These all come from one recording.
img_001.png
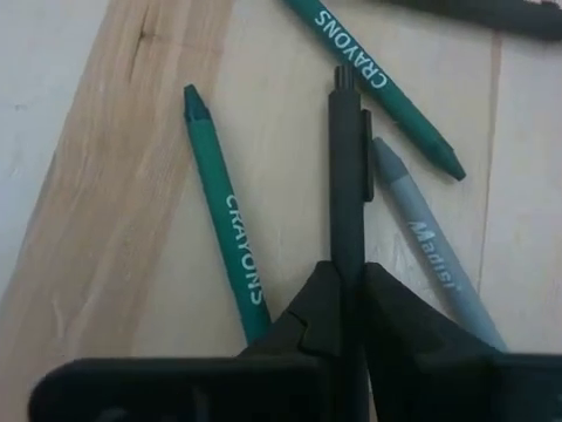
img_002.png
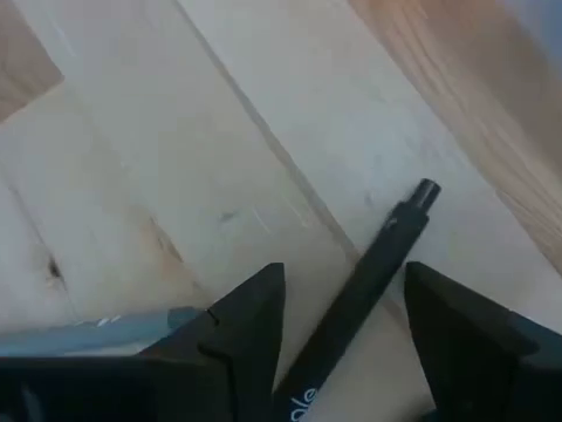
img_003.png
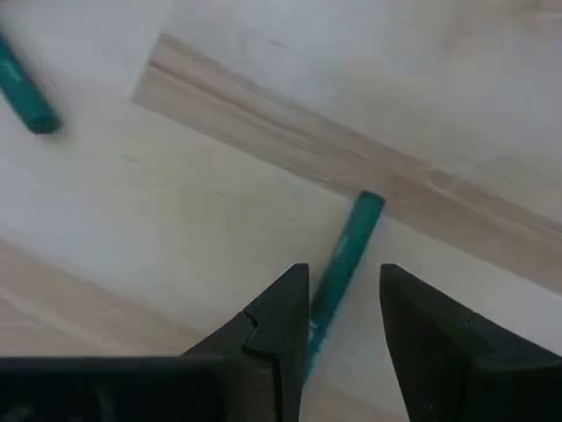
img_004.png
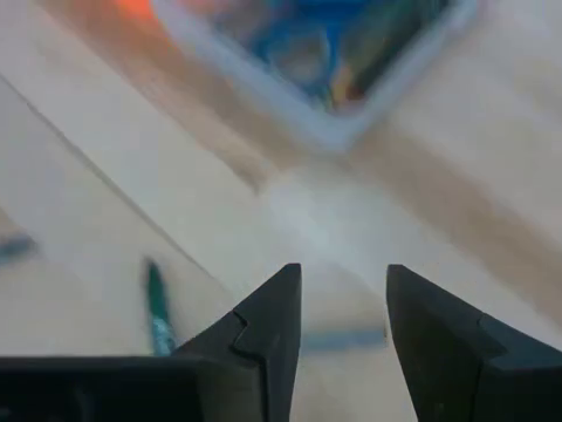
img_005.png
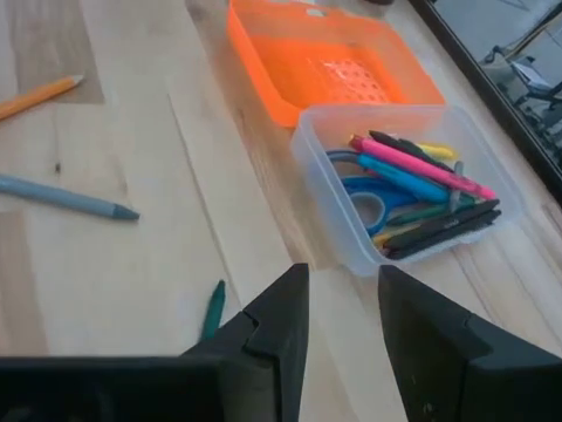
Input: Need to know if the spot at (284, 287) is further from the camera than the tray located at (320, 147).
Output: no
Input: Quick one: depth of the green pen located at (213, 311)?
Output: 21.3 centimeters
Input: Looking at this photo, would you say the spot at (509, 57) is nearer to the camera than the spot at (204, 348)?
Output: no
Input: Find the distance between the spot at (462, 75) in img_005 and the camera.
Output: 54.2 centimeters
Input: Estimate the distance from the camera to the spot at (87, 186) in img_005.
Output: 22.7 centimeters
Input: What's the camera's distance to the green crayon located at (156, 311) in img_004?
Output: 17.1 centimeters
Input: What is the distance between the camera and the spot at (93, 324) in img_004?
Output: 16.9 centimeters
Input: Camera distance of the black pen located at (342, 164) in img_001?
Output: 11.1 centimeters
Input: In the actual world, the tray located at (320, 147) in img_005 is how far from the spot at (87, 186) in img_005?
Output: 14.6 centimeters
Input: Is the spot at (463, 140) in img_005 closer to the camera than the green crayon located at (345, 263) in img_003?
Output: no
